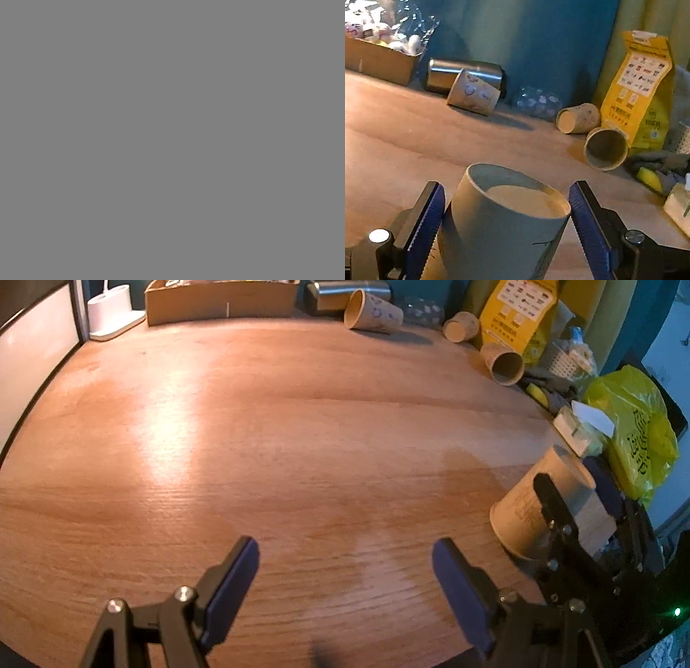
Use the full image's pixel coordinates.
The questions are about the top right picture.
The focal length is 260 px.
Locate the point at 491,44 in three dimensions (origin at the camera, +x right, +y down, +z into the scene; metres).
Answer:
(-0.060, -0.226, 0.584)

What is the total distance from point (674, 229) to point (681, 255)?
0.287m

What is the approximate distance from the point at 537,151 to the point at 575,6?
38.1 centimetres

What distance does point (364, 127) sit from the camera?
0.278 metres

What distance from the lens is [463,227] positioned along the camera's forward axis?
0.307 ft

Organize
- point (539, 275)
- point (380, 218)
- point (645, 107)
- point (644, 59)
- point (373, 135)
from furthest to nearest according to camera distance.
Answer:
point (644, 59) > point (645, 107) > point (373, 135) > point (380, 218) > point (539, 275)

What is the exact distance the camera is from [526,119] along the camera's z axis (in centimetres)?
56.6

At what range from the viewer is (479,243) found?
3.56 inches

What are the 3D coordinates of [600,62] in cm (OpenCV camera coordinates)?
(22.3, -20.1, 63.8)

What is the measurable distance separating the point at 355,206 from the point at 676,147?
0.551m

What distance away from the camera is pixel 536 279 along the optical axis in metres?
0.104

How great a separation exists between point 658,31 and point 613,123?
0.294 metres

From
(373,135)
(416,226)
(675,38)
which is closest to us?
(416,226)

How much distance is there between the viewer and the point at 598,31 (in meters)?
0.594

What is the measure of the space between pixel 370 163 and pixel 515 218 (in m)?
0.199

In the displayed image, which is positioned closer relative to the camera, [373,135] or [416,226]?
[416,226]

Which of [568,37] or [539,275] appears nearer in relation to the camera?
[539,275]

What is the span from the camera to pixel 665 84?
426 millimetres

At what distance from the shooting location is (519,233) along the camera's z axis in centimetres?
8.9

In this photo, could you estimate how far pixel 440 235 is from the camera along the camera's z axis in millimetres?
103

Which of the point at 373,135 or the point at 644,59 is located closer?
the point at 373,135

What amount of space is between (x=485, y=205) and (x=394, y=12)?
1.835ft

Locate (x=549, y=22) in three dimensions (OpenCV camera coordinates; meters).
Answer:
(0.077, -0.276, 0.564)
